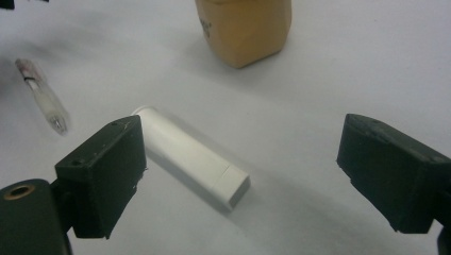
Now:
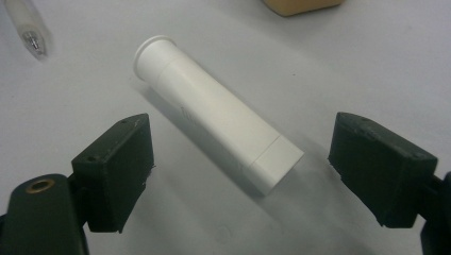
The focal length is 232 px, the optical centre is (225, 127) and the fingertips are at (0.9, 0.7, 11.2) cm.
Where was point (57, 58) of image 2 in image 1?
[75, 132]
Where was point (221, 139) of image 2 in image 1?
[191, 175]
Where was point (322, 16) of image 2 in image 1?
[268, 62]
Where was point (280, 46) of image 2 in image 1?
[236, 92]
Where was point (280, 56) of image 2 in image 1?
[236, 101]
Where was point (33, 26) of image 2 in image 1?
[56, 111]
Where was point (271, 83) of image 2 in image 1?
[231, 123]
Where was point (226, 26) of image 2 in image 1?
[194, 84]
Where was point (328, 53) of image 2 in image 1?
[273, 91]
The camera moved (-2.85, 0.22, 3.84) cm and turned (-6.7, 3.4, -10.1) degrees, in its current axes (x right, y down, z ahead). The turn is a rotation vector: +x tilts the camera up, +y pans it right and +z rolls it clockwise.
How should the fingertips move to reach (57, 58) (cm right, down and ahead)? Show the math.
Same point in image 1: (75, 132)
Lens distortion: small
With the camera's turn undone = (75, 132) rotated by (6.7, -3.4, 10.1) degrees = (57, 75)
Disparity in y = 75 - 58 = 17 px
Pixels from centre = 75 - 127 = -52 px
Depth = (focal length * move down - pixels from centre * move ahead) / disparity = (232 * 0.22 - (-52) * 3.84) / 17 = (51.04 - (-199.68)) / 17 = 250.72 / 17 = 14.7 cm
Right of the camera = (x - centre x) * depth / focal length = (57 - 225) * 14.7 / 232 = -10.6 cm
Down from the camera = (y - centre y) * depth / focal length = (58 - 127) * 14.7 / 232 = -4.4 cm
From the fingertips = (right, down, depth) - fingertips = (-10.6, -4.4, 14.7) - (0.9, 0.7, 11.2) = (-11.5, -5.1, 3.5) cm
Between the fingers? no
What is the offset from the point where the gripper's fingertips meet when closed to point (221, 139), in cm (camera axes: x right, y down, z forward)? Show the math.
Same point in image 1: (191, 175)
Lens distortion: small
With the camera's turn undone = (191, 175) rotated by (6.7, -3.4, 10.1) degrees = (172, 140)
Disparity in x = 172 - 221 = -49 px
Pixels from centre = 172 - 225 = -53 px
Depth = (focal length * move right - pixels from centre * move ahead) / disparity = (232 * (-2.85) - (-53) * 3.84) / (-49) = (-661.2 - (-203.52)) / (-49) = -457.68 / (-49) = 9.3 cm
Right of the camera = (x - centre x) * depth / focal length = (221 - 225) * 9.3 / 232 = -0.2 cm
Down from the camera = (y - centre y) * depth / focal length = (139 - 127) * 9.3 / 232 = 0.5 cm
From the fingertips = (right, down, depth) - fingertips = (-0.2, 0.5, 9.3) - (0.9, 0.7, 11.2) = (-1.1, -0.2, -1.9) cm
Between the fingers? yes
